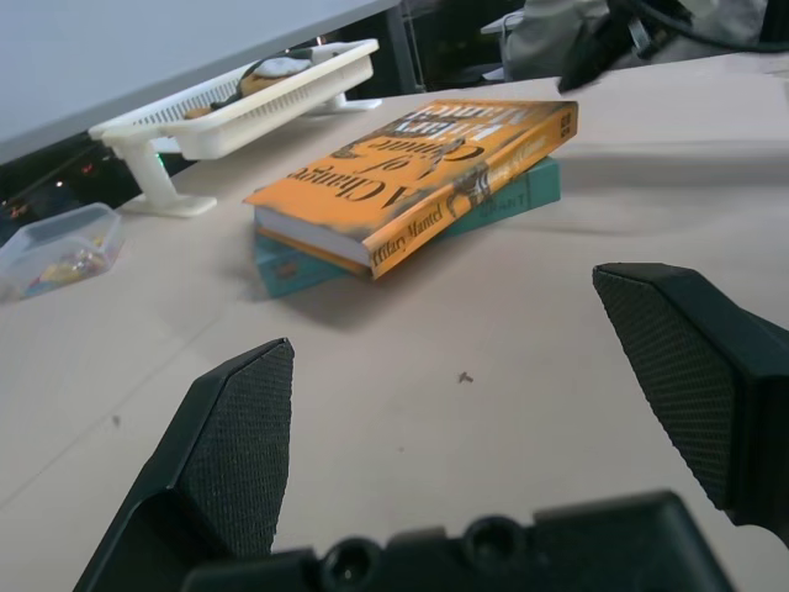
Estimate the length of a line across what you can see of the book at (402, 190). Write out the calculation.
Actual size: about 23.2 cm
Edge pixels: (293, 246), (575, 102)
Size in the image = sqrt((575 - 293)^2 + (246 - 102)^2) = 317 px
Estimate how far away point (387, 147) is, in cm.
39.7
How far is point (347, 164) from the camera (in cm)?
38.8
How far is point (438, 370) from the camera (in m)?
0.25
